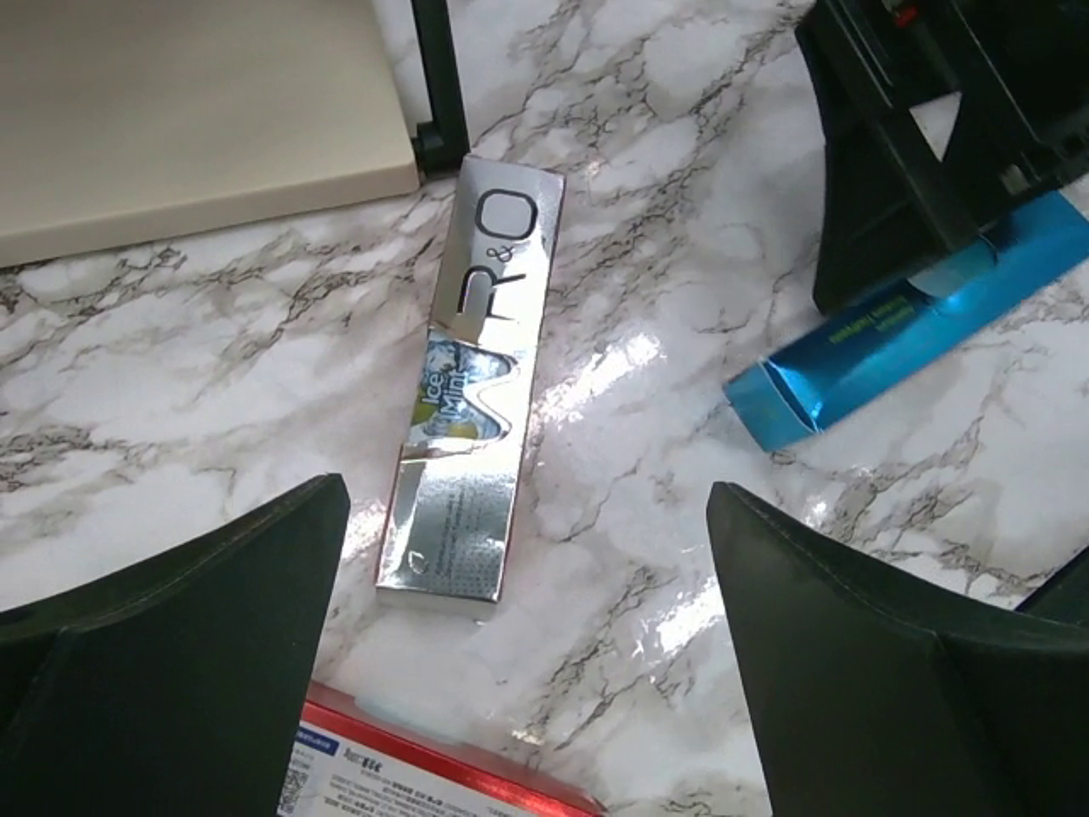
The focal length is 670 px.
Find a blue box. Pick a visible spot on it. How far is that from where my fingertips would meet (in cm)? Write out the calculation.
Where the fingertips would meet: at (520, 500), depth ≈ 14.9 cm
Blue box: at (878, 341), depth ≈ 26.9 cm
Forward = object depth - fingertip depth = 26.9 - 14.9 = 12.0 cm
Right of the fingertips ≈ 14.0 cm
Down from the fingertips ≈ -4.9 cm
Total distance = √(forward² + right² + down²) = √(12.0² + 14.0² + (-4.9)²) = 19.1 cm
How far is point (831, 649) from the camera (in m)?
0.09
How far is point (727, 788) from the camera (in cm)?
28.5
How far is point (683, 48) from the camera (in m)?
0.37
